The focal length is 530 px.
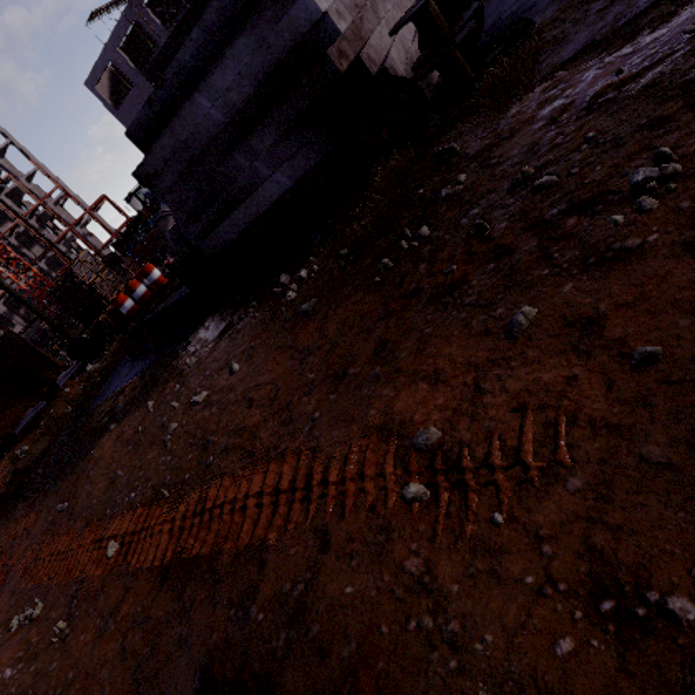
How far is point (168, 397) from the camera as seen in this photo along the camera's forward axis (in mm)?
7087

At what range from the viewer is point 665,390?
2156mm

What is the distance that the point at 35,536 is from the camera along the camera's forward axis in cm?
719

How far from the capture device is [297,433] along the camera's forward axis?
383cm

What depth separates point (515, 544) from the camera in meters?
2.01

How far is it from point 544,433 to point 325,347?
8.60ft

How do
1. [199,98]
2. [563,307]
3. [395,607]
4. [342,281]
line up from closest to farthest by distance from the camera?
[395,607], [563,307], [342,281], [199,98]

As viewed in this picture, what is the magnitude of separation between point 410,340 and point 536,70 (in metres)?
3.21

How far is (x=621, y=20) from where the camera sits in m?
5.20

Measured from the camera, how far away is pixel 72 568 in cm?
501

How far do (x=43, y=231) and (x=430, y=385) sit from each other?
242 feet

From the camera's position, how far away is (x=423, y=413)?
2.94 meters

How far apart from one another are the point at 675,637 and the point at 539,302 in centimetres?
191

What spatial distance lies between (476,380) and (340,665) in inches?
62.3

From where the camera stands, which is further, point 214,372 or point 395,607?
point 214,372

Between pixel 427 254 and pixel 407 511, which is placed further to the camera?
pixel 427 254

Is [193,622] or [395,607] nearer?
[395,607]

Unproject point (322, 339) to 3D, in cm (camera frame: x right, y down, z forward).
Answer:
(-24, -5, 491)

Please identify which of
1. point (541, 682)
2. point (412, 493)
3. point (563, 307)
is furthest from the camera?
point (563, 307)

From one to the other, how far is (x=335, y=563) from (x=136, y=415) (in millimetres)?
6178

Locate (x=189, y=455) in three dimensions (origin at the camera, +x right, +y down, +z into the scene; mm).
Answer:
(-1637, 1125, 5268)

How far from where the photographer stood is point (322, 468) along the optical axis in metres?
3.19

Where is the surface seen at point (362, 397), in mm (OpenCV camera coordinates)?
(90, 346, 3534)
